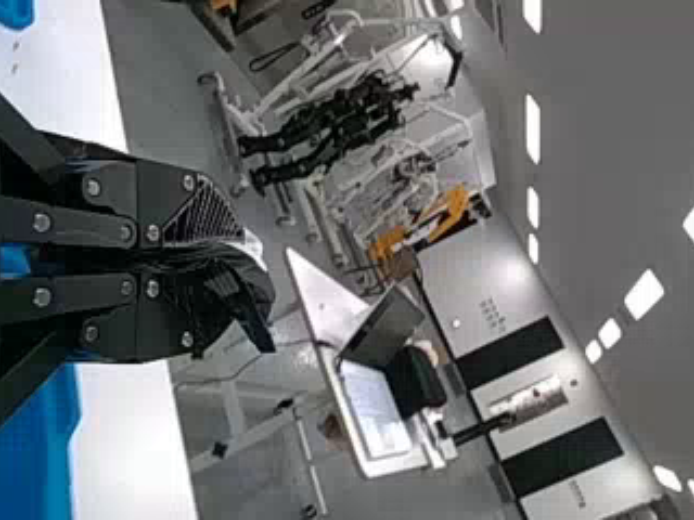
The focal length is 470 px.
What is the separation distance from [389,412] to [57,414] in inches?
44.77

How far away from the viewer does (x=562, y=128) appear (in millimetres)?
4716

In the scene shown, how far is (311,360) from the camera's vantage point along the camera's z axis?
3.04 m

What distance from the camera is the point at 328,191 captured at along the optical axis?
5.39 meters

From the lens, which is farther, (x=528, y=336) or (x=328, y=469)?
(x=528, y=336)

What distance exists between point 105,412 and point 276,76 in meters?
4.80

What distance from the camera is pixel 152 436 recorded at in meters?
0.43

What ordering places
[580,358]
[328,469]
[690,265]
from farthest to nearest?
[580,358] > [690,265] > [328,469]

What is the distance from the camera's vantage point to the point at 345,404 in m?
1.06

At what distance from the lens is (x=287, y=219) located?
3.68m

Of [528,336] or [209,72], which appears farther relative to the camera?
[528,336]

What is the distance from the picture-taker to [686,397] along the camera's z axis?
15.607 ft

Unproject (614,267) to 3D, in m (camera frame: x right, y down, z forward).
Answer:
(3.062, 0.086, 5.091)

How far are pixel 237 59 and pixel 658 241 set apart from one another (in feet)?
13.70

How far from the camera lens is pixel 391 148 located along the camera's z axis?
524.1 centimetres

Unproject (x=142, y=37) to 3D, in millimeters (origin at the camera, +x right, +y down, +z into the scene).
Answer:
(-1251, -1372, 3011)

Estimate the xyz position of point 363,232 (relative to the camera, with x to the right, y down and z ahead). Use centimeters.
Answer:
(21.8, -33.9, 588.4)

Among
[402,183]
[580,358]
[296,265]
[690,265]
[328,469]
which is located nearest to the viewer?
[296,265]

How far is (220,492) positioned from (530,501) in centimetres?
786.9

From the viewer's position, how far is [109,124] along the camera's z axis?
0.62 m

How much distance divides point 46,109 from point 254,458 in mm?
1702

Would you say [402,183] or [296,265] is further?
[402,183]

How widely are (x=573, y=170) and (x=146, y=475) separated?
5418 millimetres
